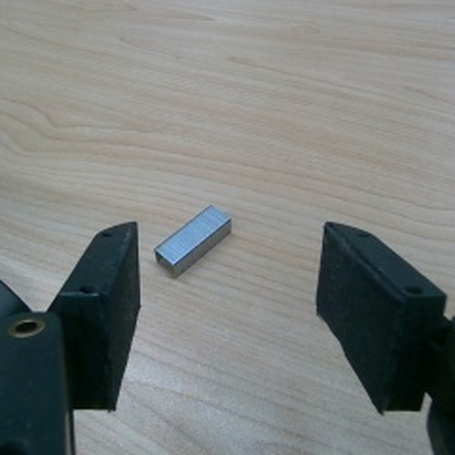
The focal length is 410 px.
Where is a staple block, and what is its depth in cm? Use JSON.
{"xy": [192, 239], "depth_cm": 17.7}
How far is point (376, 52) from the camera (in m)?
0.281
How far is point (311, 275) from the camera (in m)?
0.173
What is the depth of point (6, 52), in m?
0.320
